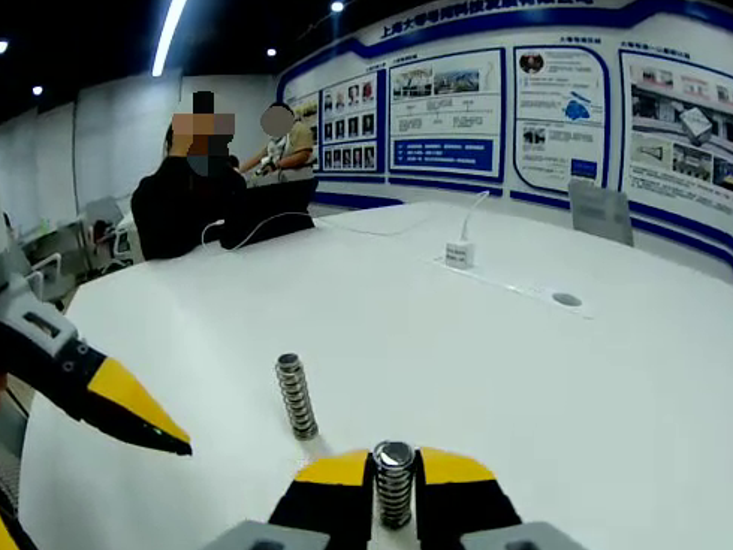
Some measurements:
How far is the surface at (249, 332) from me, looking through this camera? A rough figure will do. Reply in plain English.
Seen from the camera, the surface at (249, 332) lies at a depth of 0.3 meters.
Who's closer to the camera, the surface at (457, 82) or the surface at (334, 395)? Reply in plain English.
Checking the surface at (457, 82) against the surface at (334, 395), the one with less depth is the surface at (334, 395).
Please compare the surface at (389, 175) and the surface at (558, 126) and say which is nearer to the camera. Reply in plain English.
For the surface at (389, 175) versus the surface at (558, 126), closer to the camera is the surface at (558, 126).
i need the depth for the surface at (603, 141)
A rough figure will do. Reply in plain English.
The distance between the lens and the surface at (603, 141) is 1.4 meters.
